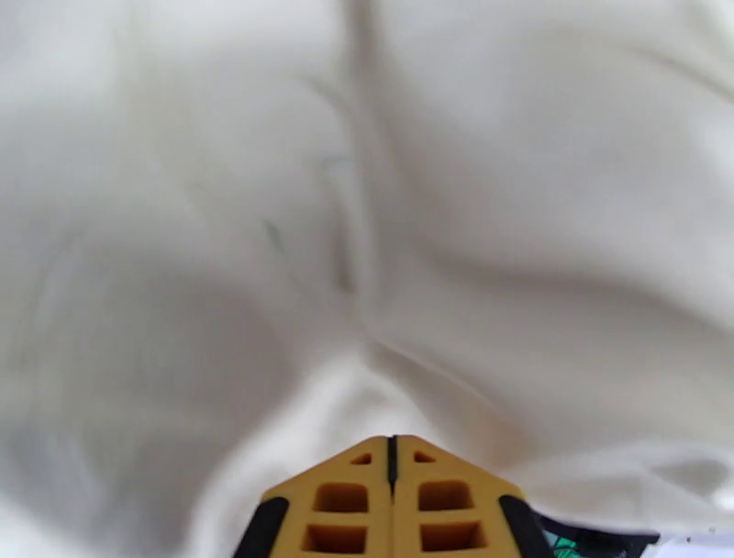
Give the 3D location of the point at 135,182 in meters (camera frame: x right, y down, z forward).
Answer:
(-0.056, -0.020, 0.073)

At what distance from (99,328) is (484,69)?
11.0 cm

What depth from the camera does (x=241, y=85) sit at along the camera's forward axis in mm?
86

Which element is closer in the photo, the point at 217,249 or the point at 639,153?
the point at 639,153

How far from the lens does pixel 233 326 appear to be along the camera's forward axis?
95 mm

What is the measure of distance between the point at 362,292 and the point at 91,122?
0.301 ft

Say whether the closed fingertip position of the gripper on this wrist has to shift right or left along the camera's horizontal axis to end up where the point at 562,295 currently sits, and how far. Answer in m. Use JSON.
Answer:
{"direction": "right", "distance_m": 0.042}

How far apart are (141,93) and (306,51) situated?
0.048 metres

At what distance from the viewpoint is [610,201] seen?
7.4 centimetres

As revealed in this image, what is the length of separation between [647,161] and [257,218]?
3.81 inches

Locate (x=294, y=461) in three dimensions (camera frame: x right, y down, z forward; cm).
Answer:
(-2.6, 5.8, 10.7)

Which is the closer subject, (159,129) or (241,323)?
(159,129)

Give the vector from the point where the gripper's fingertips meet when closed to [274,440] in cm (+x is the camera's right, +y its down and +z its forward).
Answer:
(-3.4, 0.2, 1.4)

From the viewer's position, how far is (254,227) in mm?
96

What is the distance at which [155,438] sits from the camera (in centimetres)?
7.8

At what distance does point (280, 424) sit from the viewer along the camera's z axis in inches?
4.18

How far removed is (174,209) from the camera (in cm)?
8.1

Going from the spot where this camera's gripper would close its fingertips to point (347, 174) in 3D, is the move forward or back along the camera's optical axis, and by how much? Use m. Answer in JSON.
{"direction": "forward", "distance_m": 0.021}

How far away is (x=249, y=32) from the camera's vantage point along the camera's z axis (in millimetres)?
83

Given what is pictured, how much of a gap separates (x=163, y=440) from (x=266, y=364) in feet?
0.123

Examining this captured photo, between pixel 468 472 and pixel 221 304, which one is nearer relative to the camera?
pixel 468 472

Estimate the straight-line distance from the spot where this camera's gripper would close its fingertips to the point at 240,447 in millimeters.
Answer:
42

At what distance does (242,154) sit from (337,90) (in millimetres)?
34

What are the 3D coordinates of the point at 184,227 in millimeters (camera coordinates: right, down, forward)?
(-46, -11, 83)

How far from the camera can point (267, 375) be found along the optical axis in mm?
104
